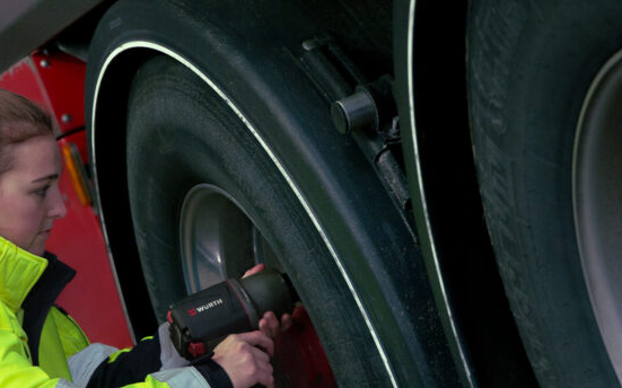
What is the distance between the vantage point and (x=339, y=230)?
4.68 ft

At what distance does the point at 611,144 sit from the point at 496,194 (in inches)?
5.9

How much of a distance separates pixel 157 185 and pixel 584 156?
1.00 meters

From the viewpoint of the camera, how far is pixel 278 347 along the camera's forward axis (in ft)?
6.10

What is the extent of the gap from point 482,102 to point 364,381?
0.49m

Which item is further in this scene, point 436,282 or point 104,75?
point 104,75

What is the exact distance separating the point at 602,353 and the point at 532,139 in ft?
0.78

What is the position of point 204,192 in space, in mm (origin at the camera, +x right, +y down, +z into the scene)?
(-181, -3, 1880)

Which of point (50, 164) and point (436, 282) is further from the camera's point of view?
point (50, 164)

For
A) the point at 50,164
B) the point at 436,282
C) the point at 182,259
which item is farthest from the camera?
the point at 182,259

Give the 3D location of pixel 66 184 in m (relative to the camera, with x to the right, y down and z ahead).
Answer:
(-0.50, -0.02, 2.22)

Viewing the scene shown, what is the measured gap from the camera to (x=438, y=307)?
4.32 feet

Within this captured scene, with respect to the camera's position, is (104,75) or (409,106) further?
(104,75)

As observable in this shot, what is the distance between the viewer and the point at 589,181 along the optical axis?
1.13 meters

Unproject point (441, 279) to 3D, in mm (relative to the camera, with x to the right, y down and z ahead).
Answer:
(152, 100, 1300)

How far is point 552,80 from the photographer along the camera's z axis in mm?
1092

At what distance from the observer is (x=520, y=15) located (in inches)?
43.3

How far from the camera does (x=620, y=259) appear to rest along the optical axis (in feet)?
3.80

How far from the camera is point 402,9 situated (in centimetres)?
122

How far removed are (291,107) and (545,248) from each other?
1.44ft

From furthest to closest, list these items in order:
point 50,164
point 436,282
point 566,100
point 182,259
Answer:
point 182,259, point 50,164, point 436,282, point 566,100

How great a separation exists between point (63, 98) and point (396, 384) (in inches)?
41.6

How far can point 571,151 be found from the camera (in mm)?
1124
